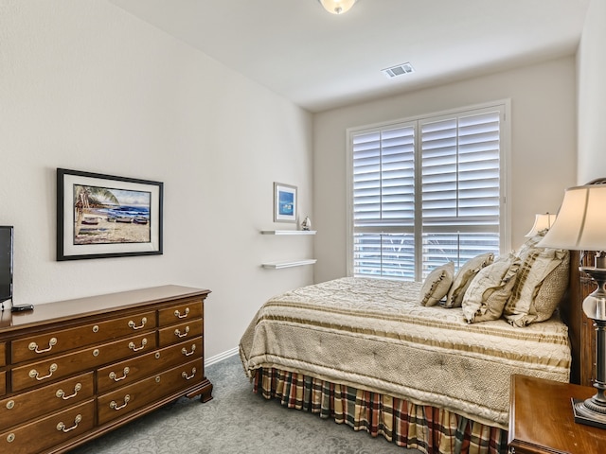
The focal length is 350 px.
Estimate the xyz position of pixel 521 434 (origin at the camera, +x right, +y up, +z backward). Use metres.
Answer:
(0.68, -0.64, -1.09)

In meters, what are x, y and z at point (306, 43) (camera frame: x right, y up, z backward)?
(0.03, 1.62, -3.11)

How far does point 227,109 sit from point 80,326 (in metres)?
2.46

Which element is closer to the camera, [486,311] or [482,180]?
[486,311]

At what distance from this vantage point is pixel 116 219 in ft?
8.48

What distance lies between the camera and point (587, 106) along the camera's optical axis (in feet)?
8.97

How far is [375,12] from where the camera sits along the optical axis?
8.75ft

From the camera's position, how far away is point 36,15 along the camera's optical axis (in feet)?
7.17

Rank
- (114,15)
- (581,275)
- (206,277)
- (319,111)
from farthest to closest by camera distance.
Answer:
(319,111) → (206,277) → (114,15) → (581,275)

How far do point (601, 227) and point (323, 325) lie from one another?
1.63 meters

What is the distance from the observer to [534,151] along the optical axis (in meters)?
3.52

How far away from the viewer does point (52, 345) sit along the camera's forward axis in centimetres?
180

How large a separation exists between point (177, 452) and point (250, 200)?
2.43m

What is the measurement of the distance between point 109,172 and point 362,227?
3012mm

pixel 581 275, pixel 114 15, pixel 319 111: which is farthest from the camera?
pixel 319 111

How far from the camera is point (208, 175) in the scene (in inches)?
133

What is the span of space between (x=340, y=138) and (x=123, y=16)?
284 centimetres

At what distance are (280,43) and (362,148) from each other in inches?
73.1

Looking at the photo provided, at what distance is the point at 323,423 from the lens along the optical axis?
2.30 metres

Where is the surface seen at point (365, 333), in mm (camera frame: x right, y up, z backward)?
(391, -662, -2189)

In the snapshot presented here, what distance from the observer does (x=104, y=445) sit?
82.0 inches

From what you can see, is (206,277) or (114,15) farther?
(206,277)

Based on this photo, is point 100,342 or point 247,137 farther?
point 247,137
